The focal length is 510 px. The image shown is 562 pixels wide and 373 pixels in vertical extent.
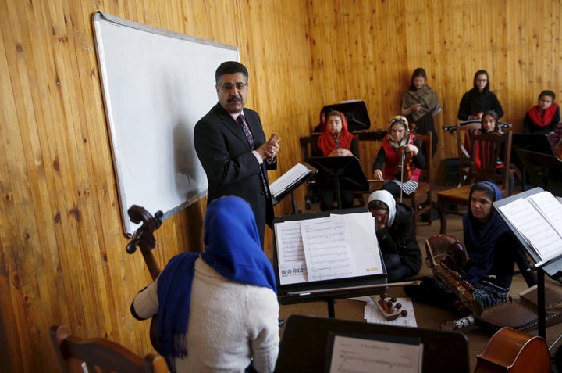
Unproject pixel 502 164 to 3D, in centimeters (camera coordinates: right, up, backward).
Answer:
(228, 22, -523)

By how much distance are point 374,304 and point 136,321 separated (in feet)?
5.41

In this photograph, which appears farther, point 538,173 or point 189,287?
point 538,173

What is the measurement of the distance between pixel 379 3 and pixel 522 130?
2.58 m

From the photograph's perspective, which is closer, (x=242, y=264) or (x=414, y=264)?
(x=242, y=264)

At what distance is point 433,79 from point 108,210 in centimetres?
584

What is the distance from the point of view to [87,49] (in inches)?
84.0

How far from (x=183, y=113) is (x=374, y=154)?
4.72 meters

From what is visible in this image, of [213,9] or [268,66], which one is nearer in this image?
[213,9]

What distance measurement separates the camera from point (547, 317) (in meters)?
2.92

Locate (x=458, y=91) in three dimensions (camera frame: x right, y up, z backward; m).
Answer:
(2.45, 1.30, -7.01)

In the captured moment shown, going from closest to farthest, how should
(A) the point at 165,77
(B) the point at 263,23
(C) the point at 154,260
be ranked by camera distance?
(C) the point at 154,260
(A) the point at 165,77
(B) the point at 263,23

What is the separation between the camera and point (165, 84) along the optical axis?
2836 mm

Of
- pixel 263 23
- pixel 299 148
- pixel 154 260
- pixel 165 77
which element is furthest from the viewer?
pixel 299 148

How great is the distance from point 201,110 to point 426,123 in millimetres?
4275

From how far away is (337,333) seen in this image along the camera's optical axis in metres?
1.26

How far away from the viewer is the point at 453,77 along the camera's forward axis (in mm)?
6992

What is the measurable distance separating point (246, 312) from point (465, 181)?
4.05 m

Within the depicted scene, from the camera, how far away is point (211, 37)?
3578 millimetres

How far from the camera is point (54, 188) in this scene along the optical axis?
1887mm

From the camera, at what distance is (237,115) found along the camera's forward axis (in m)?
3.06

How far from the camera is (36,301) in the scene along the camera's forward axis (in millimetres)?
1781

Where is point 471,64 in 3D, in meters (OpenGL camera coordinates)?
(2.58, 1.65, -6.90)
